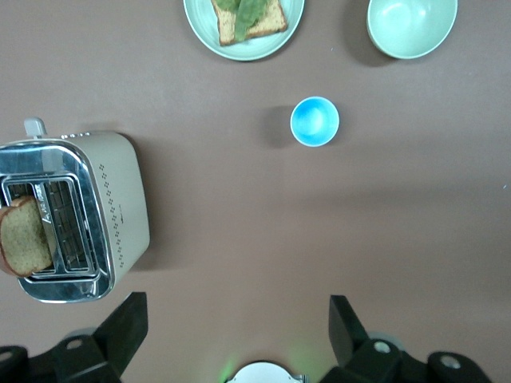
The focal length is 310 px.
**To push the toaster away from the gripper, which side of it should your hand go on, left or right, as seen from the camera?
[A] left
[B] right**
B

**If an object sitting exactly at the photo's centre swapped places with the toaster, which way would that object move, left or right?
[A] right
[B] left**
B

